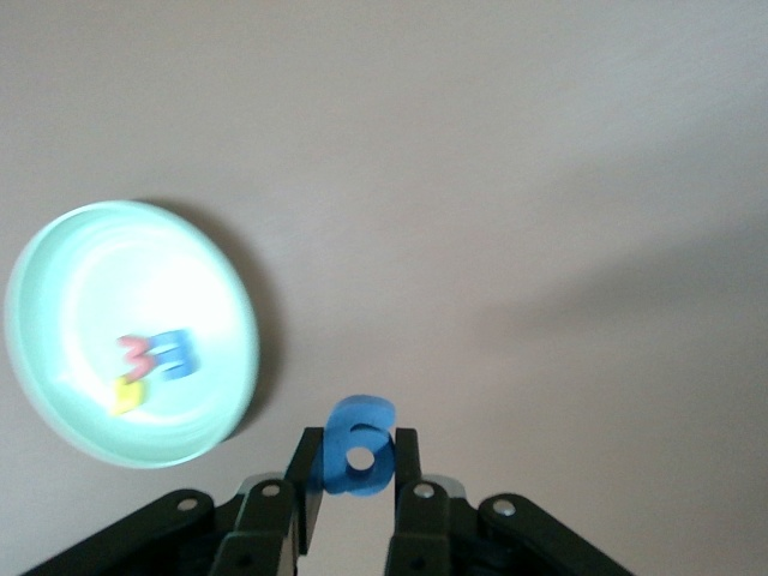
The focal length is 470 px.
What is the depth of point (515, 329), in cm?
31.4
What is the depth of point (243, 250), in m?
0.336
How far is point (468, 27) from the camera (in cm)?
28.6
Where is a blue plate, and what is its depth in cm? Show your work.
Position in the image: (132, 336)
Edges: (71, 213), (193, 457)
Size in the image = √((193 − 71)² + (457 − 213)²) = 273 px
Real size ≈ 19.8 cm
Distance = focal length × real size / size in the image = 470 × 19.8 / 273 = 34.1 cm
